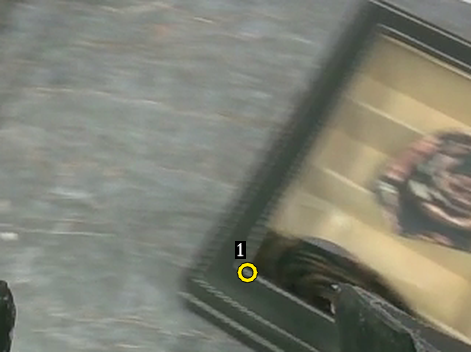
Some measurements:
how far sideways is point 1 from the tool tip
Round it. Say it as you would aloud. four centimetres right
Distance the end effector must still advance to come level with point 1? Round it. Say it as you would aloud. eleven centimetres
